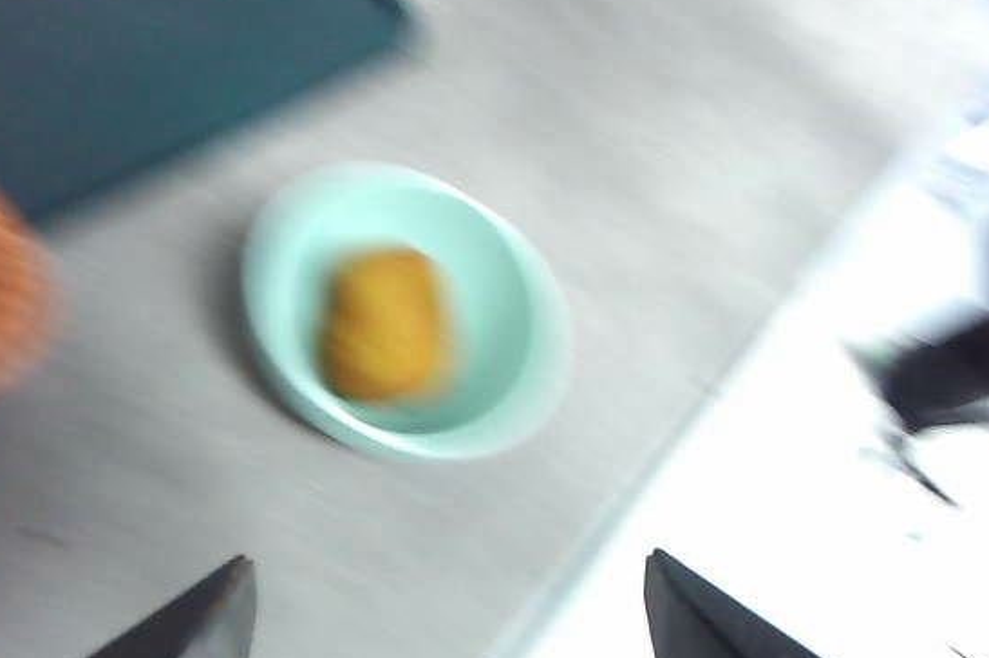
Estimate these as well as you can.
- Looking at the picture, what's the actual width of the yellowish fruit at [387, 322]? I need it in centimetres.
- Approx. 5.0 cm.
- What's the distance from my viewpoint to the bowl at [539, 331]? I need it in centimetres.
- Approx. 34.1 cm.
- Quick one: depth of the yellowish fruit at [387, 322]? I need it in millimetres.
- Approx. 317 mm.
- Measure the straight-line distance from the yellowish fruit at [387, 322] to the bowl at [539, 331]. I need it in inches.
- Approx. 2.6 in.
